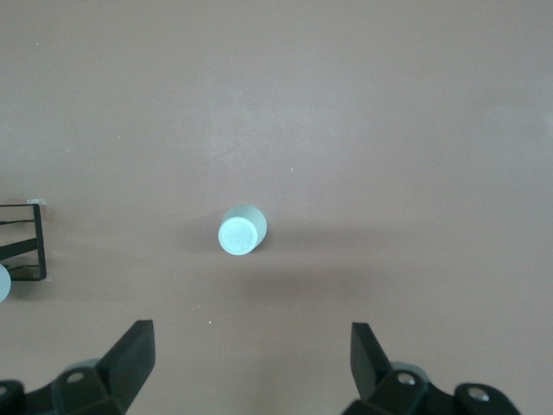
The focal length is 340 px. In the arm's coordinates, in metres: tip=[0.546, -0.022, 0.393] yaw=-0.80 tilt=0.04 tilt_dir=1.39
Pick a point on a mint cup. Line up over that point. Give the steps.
Mint cup: pixel (243, 231)
Where the gripper would land: (275, 224)
Gap right in the picture ≈ -0.043 m
Gap up in the picture ≈ 0.003 m
Picture right, in the arm's axes = (cos(yaw), sin(yaw)) = (cos(-0.80), sin(-0.80)) = (0.697, -0.717)
Picture up, in the arm's axes = (-sin(yaw), cos(yaw)) = (0.717, 0.697)
Move = gap right · picture right + gap up · picture up = -0.043 · (0.697, -0.717) + 0.003 · (0.717, 0.697) = (-0.028, 0.033) m
Goal = tip + move = (0.546, -0.022) + (-0.028, 0.033) = (0.518, 0.011) m
Length of the move = √((-0.028)² + 0.033²) = 0.043 m
Lined up before moving (within 0.02 m)? 0.043 ≥ 0.02, so no
